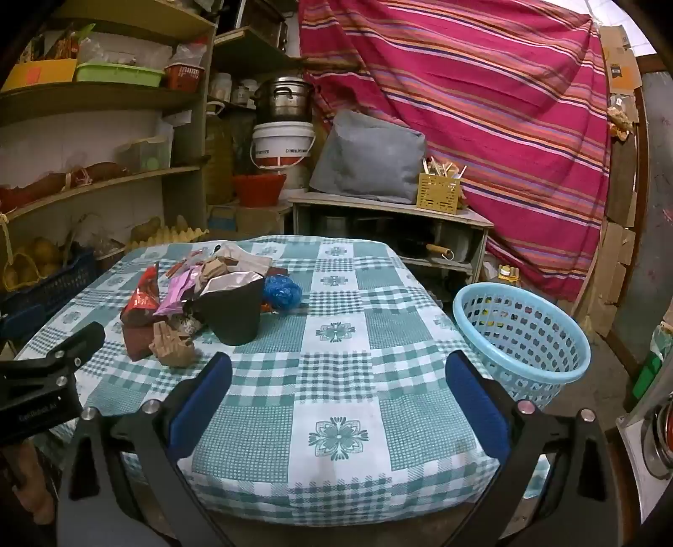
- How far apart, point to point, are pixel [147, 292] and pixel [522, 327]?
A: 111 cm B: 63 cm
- B
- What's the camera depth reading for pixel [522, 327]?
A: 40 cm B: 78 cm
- A
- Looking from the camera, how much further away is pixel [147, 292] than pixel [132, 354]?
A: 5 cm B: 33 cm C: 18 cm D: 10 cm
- A
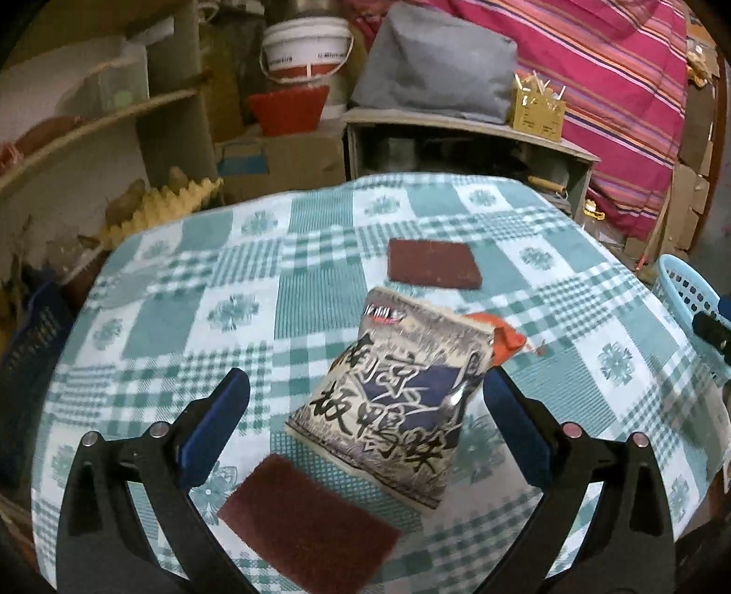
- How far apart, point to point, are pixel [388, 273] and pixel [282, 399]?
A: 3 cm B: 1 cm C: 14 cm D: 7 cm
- C
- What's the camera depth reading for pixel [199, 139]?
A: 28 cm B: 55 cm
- B
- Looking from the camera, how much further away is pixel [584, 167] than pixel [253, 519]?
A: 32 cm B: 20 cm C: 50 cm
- C
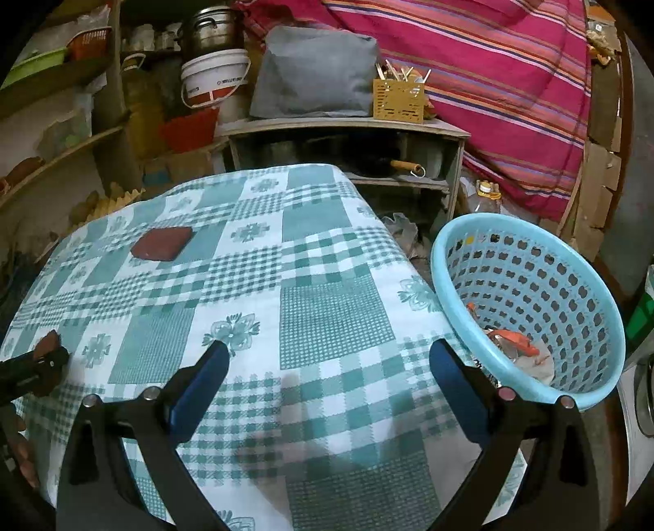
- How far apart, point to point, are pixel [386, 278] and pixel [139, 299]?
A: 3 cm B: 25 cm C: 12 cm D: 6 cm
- B
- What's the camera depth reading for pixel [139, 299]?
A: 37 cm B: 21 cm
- B
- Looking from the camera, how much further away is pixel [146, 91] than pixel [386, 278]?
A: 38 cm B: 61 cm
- A
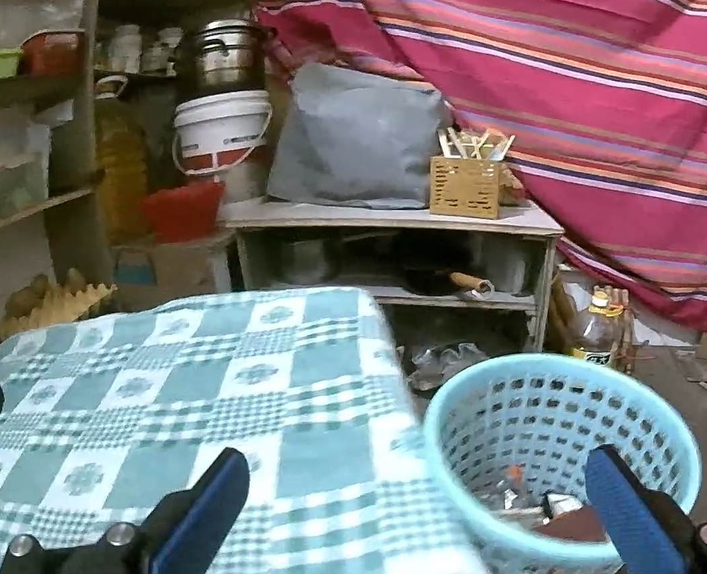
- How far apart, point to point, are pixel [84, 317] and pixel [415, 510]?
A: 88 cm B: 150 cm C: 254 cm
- A
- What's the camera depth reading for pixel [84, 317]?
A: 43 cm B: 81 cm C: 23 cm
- B
